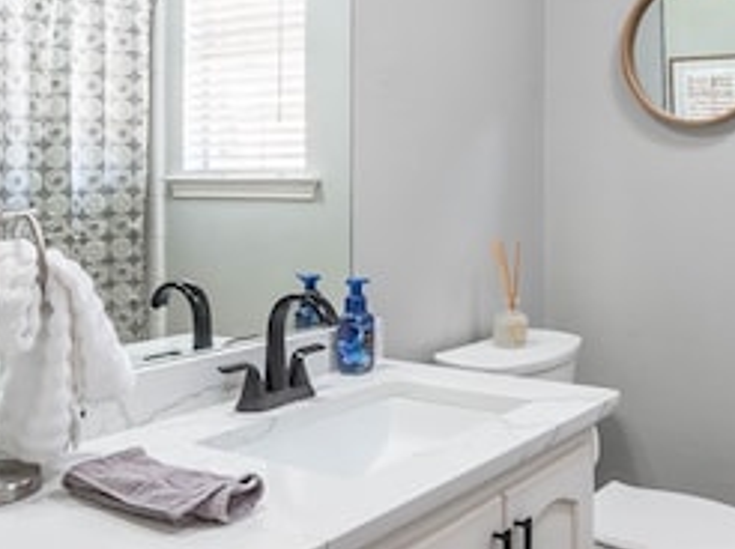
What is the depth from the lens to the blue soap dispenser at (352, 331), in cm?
194.1
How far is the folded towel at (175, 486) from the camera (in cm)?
115.9
